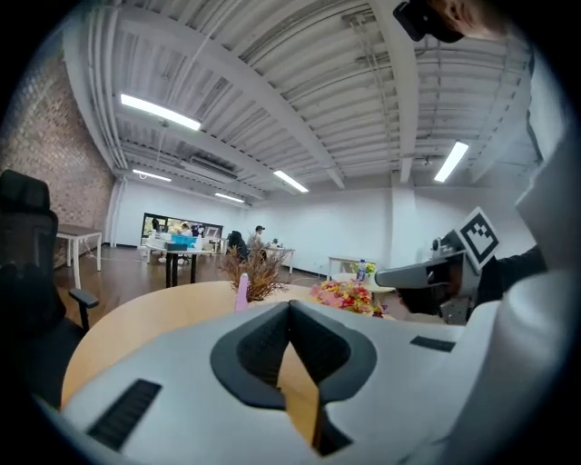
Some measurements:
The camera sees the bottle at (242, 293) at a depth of 23 cm.
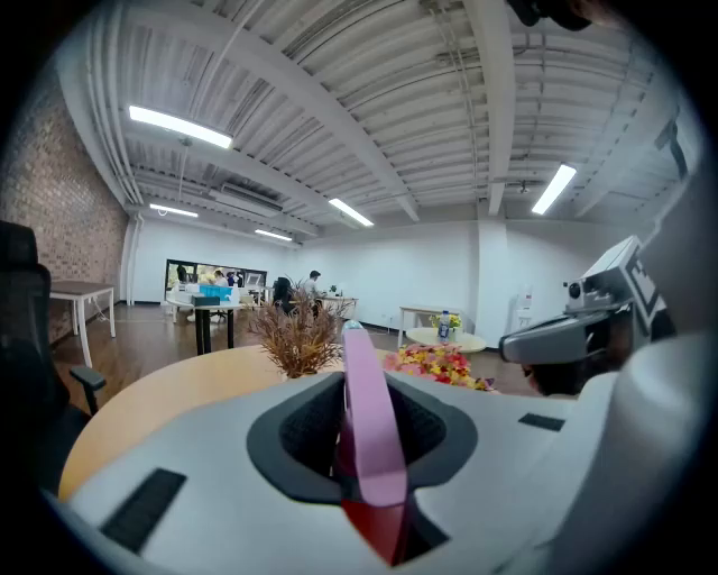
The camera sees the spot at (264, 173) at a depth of 256 cm.
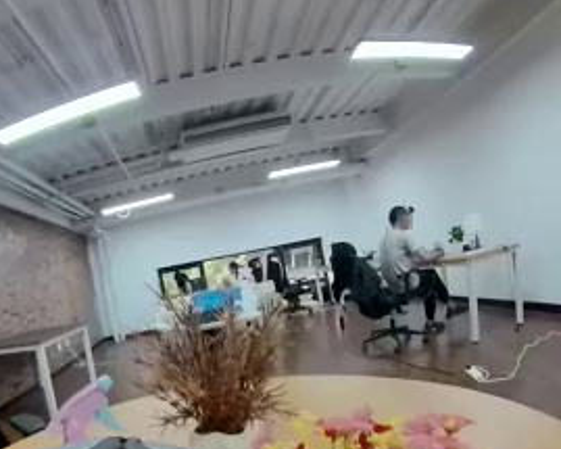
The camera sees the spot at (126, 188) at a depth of 488 cm.
